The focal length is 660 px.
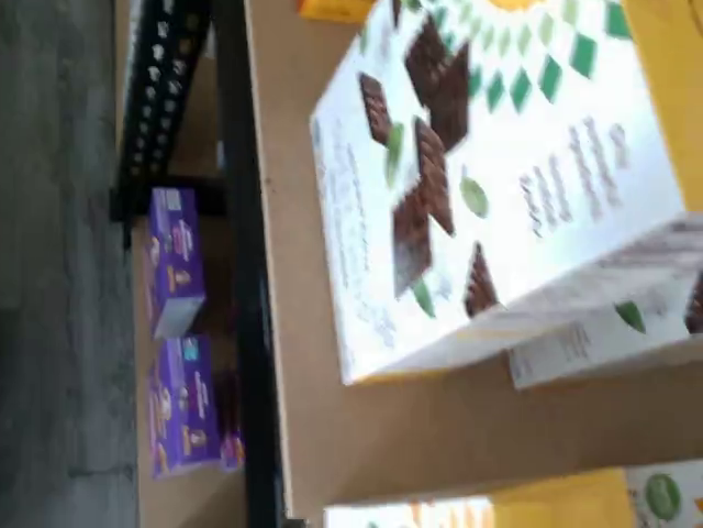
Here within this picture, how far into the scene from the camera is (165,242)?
0.764m

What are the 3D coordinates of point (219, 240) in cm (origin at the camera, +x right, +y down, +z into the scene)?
(-21.7, -5.4, 101.3)

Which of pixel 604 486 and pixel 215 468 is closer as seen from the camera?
pixel 604 486

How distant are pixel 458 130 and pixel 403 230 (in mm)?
47

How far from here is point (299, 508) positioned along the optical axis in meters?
0.280

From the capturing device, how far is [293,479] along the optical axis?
283mm

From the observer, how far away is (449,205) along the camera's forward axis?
8.52 inches

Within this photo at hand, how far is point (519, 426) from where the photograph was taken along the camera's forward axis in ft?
1.097

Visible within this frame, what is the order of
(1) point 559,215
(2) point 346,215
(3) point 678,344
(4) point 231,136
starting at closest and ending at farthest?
1. (1) point 559,215
2. (3) point 678,344
3. (2) point 346,215
4. (4) point 231,136

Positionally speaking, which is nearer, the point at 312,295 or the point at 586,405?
the point at 312,295

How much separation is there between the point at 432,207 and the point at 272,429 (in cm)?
14.6

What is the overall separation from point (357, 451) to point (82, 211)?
855mm

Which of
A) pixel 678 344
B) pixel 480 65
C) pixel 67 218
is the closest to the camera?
pixel 480 65

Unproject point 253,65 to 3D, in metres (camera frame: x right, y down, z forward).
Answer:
(-0.057, -0.110, 0.349)

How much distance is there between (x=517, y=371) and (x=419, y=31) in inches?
7.05

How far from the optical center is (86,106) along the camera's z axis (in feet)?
3.553

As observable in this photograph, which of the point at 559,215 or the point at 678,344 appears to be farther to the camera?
the point at 678,344

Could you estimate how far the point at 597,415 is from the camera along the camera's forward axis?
353 millimetres

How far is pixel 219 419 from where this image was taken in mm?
899

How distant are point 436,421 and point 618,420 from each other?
10.8 cm

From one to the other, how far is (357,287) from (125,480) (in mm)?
755

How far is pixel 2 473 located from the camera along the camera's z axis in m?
0.862

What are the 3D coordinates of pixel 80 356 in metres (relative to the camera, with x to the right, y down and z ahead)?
(-0.398, 0.115, 0.947)
